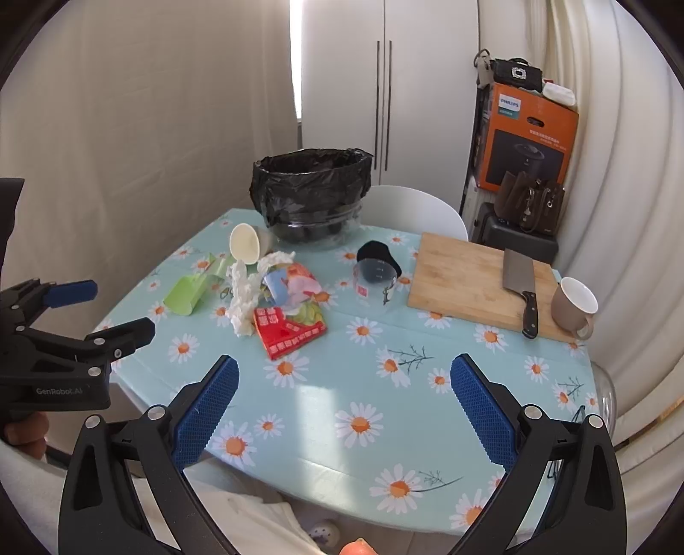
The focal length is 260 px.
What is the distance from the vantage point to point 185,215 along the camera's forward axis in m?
0.823

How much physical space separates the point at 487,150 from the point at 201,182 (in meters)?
1.201

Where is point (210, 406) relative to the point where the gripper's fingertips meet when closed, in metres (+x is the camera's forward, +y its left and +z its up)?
(-0.047, 0.050, -0.010)

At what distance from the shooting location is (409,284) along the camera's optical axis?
490mm

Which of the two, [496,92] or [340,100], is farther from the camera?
[340,100]

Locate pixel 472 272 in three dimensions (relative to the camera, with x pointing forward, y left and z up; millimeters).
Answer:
(492, -269, 24)

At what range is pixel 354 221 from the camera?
566mm

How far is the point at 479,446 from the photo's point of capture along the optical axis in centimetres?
25.2

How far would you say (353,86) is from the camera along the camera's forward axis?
3.741 ft

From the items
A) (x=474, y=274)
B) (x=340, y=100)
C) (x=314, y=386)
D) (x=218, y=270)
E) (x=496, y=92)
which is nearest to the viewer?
(x=314, y=386)

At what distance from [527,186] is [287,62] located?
1330 mm

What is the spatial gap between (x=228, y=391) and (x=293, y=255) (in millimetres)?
426

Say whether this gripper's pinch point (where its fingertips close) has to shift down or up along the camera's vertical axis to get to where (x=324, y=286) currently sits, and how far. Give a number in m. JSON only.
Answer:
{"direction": "up", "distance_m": 0.032}

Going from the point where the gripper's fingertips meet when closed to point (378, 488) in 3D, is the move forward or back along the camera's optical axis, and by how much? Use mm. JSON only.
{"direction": "forward", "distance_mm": 97}

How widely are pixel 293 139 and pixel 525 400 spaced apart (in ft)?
5.231

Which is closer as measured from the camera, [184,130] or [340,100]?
[184,130]

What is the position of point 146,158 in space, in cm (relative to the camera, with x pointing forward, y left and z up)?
(58.1, 60.4, 39.0)

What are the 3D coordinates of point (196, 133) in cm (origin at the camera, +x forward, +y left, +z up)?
(73.8, 52.5, 54.9)

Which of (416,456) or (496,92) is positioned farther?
(496,92)

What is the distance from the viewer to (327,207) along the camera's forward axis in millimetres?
473

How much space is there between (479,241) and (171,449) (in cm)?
125.3

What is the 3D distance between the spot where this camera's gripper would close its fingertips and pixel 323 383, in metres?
0.231

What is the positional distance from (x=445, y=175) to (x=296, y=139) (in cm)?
89.9

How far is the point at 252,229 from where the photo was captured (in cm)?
47.8

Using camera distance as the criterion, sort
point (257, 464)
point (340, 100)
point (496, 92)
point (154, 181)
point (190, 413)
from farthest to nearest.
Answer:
point (340, 100) → point (496, 92) → point (154, 181) → point (257, 464) → point (190, 413)

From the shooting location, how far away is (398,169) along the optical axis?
138.7 centimetres

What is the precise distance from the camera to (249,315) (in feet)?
1.286
